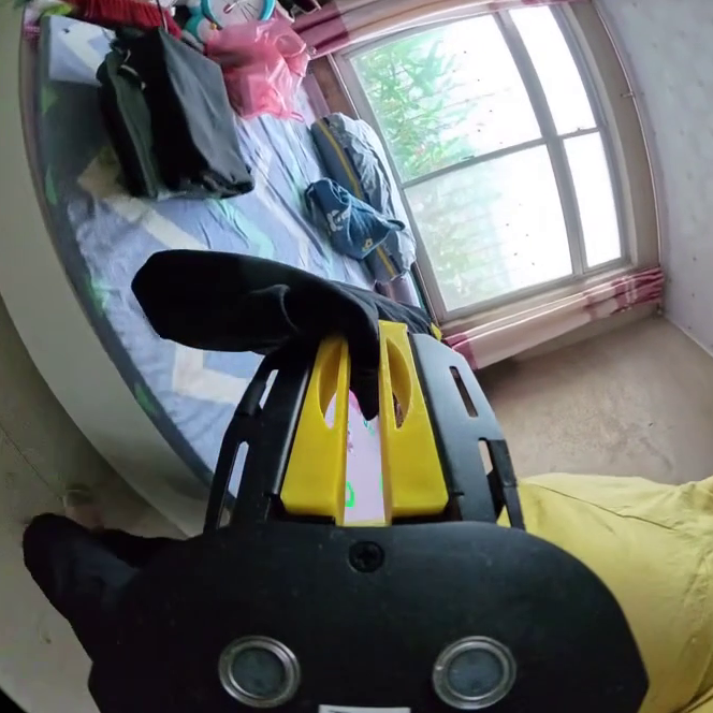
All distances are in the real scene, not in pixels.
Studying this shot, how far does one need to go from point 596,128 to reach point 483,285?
1.74m

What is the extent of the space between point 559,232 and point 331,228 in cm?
217.3

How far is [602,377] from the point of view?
199.6 centimetres

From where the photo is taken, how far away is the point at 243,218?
2.068 ft

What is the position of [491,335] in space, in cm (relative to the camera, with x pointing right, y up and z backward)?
(107.6, 15.5, -226.5)

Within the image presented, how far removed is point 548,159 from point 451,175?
0.83 metres

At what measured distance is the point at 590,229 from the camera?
1998 millimetres

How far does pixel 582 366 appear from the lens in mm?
2199

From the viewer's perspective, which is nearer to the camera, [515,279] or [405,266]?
[405,266]

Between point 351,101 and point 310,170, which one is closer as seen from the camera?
point 310,170

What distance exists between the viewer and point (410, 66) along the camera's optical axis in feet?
5.26

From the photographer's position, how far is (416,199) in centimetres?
218.3

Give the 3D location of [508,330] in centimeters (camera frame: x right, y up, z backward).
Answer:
(121.2, 19.5, -222.2)

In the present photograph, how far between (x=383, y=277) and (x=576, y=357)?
2.01 m

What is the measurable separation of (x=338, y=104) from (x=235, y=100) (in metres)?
1.56

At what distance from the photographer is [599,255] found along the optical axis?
82.52 inches

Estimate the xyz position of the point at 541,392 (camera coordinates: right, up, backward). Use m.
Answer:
(1.544, -0.331, -2.246)

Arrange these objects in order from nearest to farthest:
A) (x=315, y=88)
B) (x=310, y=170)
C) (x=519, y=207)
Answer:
(x=310, y=170) < (x=315, y=88) < (x=519, y=207)

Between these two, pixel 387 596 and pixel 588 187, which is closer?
pixel 387 596

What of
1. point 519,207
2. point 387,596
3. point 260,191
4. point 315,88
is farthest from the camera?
point 519,207

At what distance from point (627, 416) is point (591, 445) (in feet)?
1.26

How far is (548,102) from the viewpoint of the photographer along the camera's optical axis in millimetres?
1505

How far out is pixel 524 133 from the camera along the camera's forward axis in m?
1.72
